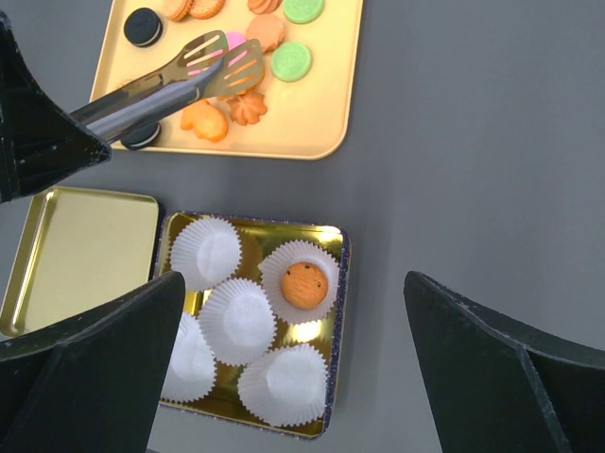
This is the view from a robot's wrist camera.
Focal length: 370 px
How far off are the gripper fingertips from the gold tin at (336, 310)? ~160 millimeters
